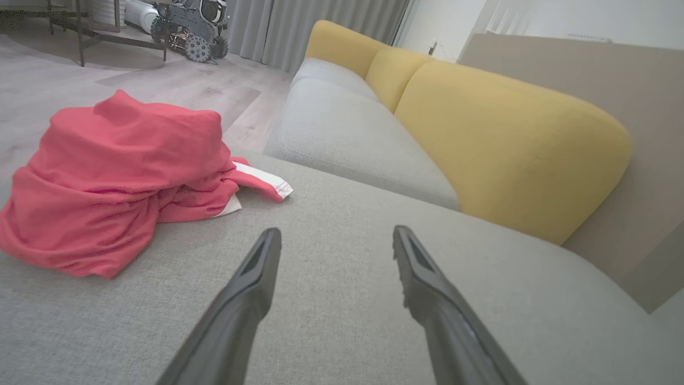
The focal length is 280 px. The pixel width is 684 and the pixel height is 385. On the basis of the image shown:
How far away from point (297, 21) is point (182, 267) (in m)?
3.660

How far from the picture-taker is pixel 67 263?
201 millimetres

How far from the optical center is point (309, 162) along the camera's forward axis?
0.697 m

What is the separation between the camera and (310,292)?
27.7cm

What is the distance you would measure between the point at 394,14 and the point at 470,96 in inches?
112.42

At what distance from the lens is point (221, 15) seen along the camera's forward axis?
2.535m

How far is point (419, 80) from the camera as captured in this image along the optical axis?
59.22 inches

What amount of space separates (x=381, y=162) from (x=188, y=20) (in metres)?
2.644

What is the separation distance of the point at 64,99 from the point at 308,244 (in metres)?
1.499

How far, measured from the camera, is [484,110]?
0.913m

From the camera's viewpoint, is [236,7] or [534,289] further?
[236,7]

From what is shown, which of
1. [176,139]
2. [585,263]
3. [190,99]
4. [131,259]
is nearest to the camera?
[131,259]

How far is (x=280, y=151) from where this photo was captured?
2.313 ft

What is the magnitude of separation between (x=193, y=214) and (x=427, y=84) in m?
1.339

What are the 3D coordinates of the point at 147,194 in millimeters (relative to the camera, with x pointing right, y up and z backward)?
(-174, -2, -245)

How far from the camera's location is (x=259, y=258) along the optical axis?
88 millimetres

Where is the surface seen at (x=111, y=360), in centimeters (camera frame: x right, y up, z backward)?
(-16.1, -11.7, -17.9)

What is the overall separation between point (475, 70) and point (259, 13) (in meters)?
2.951

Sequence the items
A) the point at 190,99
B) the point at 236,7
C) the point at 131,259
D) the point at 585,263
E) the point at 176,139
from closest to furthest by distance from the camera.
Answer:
the point at 131,259, the point at 176,139, the point at 585,263, the point at 190,99, the point at 236,7

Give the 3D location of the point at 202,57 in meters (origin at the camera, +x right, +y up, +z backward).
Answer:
(-1.202, 1.166, -2.460)

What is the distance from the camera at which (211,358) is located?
5.8cm

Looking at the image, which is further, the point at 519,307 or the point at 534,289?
the point at 534,289

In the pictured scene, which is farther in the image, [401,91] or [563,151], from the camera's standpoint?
[401,91]
